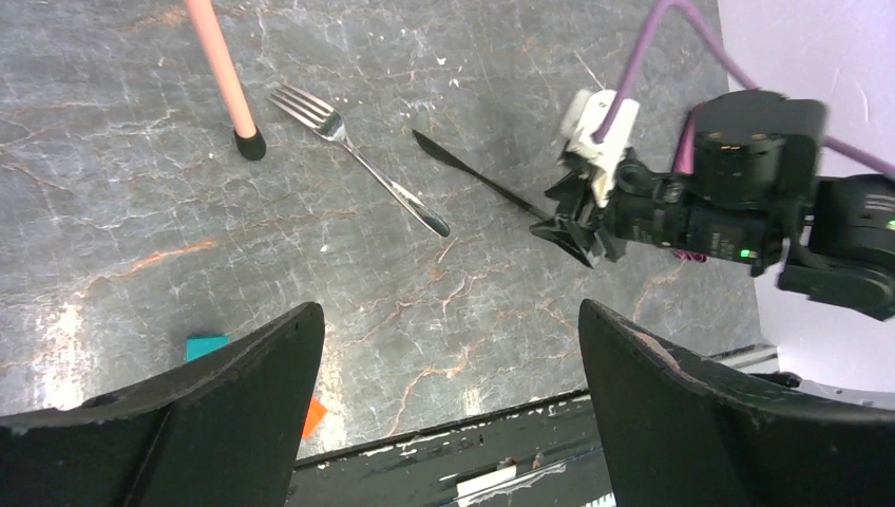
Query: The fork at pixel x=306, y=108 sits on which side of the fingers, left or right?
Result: left
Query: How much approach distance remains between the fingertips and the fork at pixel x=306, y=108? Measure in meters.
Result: 0.251 m
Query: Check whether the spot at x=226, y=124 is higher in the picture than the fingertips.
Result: yes
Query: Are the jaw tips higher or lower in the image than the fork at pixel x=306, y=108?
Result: lower
